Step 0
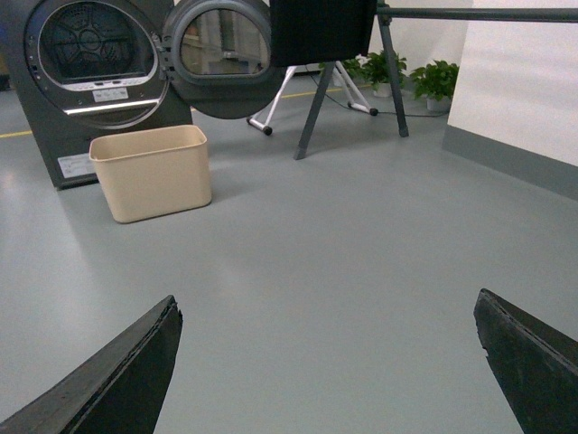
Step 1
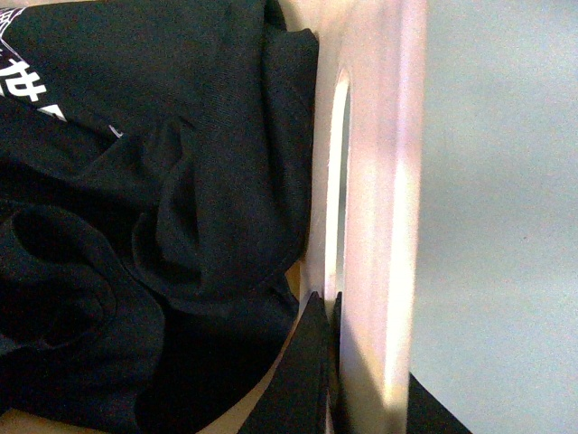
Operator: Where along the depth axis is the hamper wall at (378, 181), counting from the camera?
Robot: I'd estimate 6.5cm.
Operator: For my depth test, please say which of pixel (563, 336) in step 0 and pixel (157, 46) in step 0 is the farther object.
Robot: Pixel (157, 46) in step 0 is the farther one.
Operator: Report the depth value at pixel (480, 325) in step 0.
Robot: The camera is 9.9cm from pixel (480, 325) in step 0.
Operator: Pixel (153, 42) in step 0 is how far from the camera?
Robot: Roughly 129.8cm from the viewpoint.
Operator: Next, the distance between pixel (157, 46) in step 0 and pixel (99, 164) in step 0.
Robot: ~52.8cm
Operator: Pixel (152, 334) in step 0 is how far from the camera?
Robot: The depth is 8.3cm.
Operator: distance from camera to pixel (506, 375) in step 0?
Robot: Pixel (506, 375) in step 0 sits about 8.7cm away.
